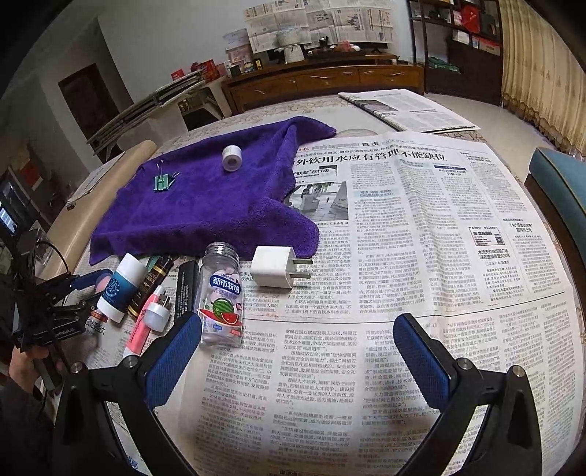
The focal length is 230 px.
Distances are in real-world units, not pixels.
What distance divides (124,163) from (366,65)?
6.369 feet

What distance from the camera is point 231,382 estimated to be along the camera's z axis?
0.459 ft

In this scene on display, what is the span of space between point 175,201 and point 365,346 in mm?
305

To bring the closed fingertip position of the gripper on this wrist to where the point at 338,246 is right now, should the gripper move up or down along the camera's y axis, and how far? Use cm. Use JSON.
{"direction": "up", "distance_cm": 4.0}

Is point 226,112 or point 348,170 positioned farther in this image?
point 226,112

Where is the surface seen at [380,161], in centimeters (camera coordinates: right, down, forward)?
(10.3, -11.0, 25.2)

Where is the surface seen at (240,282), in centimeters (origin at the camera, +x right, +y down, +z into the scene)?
(-4.6, 2.6, 17.7)

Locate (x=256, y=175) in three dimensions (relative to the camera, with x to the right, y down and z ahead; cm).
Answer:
(-5.2, -9.4, 27.1)

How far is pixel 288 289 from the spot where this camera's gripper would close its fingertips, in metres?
0.050

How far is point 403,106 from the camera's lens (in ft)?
1.166

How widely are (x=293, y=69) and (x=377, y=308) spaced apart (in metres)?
2.124

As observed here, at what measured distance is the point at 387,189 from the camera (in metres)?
0.221

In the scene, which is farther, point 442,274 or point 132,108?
point 132,108

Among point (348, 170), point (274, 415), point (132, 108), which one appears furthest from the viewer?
point (132, 108)

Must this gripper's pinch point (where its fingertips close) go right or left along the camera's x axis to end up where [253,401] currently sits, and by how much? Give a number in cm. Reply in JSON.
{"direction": "left", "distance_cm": 3.1}

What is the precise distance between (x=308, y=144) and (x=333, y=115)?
0.405ft

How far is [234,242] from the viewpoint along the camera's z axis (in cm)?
19.0

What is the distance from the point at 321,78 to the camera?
1537 mm

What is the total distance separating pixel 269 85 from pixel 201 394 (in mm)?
2174

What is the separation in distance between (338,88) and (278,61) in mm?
608

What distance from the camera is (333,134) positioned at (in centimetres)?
31.3

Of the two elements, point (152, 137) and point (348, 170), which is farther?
point (152, 137)

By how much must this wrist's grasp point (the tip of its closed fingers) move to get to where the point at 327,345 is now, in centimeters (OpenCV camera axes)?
(1.9, 2.9, 1.6)

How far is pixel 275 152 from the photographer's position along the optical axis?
0.924 ft

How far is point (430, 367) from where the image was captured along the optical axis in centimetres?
6.6

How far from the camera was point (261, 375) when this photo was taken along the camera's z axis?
0.140 metres

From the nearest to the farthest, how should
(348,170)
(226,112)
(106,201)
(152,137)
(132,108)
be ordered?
(348,170) → (106,201) → (132,108) → (152,137) → (226,112)
